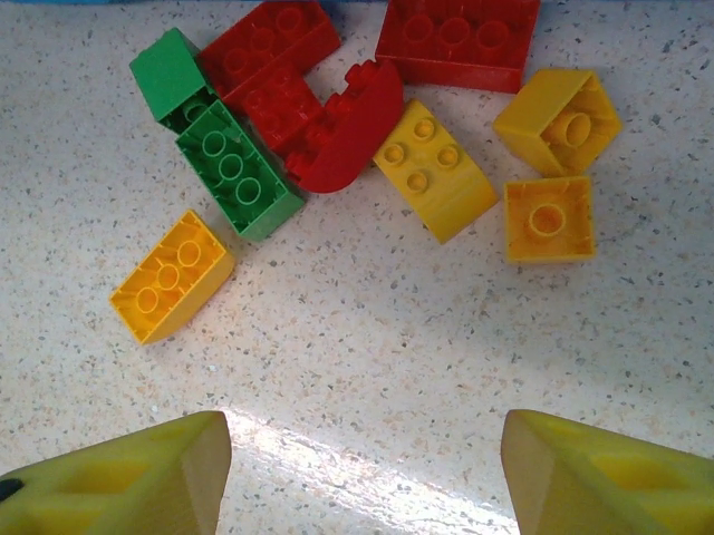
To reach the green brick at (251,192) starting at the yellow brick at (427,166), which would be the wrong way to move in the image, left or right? right
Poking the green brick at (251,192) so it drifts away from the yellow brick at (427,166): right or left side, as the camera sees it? right
